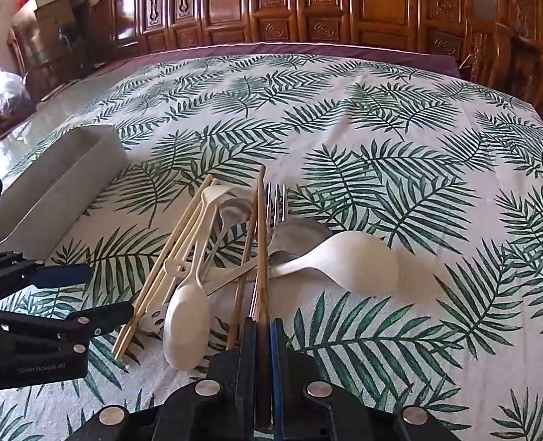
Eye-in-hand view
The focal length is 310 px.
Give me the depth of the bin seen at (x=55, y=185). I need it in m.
approx. 0.264 m

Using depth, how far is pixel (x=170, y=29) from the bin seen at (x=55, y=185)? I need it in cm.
approx. 149.7 cm

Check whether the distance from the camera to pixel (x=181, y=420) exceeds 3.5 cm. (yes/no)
yes

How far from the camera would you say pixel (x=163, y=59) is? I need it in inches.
approx. 48.4 in

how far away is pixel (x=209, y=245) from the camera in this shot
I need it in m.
approx. 0.238 m

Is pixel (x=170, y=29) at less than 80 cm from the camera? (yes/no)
no

